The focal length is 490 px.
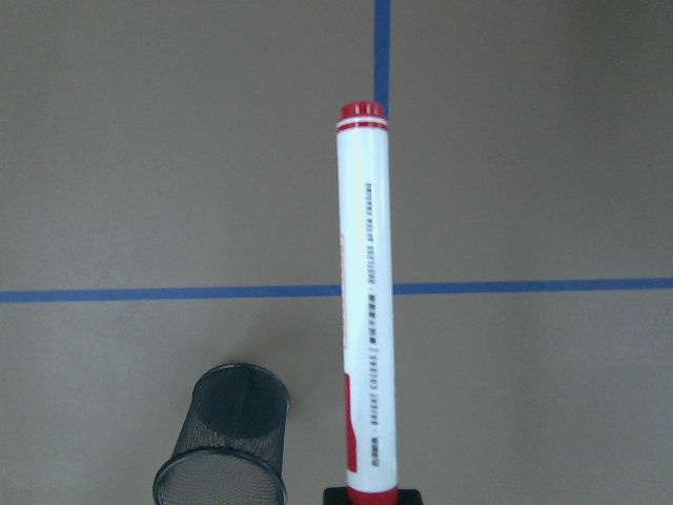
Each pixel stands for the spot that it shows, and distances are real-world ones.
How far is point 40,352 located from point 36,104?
191 millimetres

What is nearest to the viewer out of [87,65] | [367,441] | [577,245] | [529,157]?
[367,441]

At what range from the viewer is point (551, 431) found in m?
0.424

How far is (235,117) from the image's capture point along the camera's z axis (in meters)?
0.322

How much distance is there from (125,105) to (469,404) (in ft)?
1.143

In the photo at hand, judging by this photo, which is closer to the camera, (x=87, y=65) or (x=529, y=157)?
(x=87, y=65)

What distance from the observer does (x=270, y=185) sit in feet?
1.114

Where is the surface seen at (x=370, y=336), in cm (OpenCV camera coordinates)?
(0.9, 2.1, 12.5)

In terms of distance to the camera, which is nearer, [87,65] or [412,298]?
[87,65]

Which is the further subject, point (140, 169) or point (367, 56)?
point (140, 169)

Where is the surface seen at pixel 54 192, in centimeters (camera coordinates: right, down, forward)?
(-19.5, -4.3, 33.6)

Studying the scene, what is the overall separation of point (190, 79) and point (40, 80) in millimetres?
96

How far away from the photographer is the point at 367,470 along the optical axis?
0.413 ft

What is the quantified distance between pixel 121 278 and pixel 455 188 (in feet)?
0.829

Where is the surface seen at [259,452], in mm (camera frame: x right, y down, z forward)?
(-53, 135, 333)

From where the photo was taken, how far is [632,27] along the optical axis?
1.020ft

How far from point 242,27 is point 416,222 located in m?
0.173

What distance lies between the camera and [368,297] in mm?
125

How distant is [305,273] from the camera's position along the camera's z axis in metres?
0.365

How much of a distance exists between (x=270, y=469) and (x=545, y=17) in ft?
1.134

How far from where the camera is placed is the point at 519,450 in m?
0.433

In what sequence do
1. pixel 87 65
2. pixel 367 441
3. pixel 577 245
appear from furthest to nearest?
pixel 577 245 → pixel 87 65 → pixel 367 441

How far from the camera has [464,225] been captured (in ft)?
1.158
